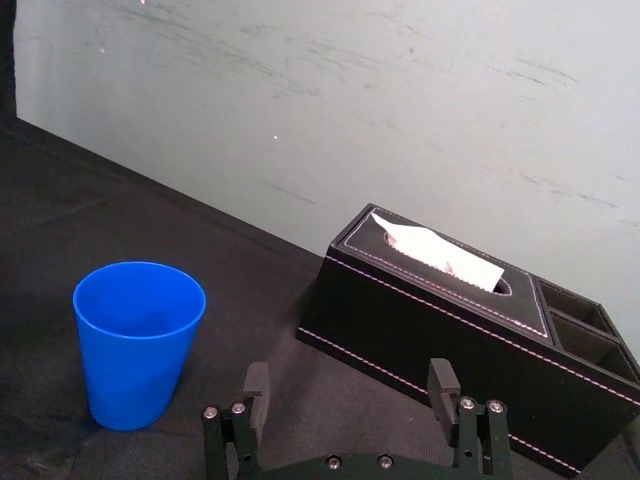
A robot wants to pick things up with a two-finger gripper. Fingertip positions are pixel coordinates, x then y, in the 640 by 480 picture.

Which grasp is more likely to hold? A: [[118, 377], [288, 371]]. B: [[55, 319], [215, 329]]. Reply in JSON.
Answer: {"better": "B", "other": "finger_hits_object"}

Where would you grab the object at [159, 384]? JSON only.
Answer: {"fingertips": [[48, 334], [215, 338]]}

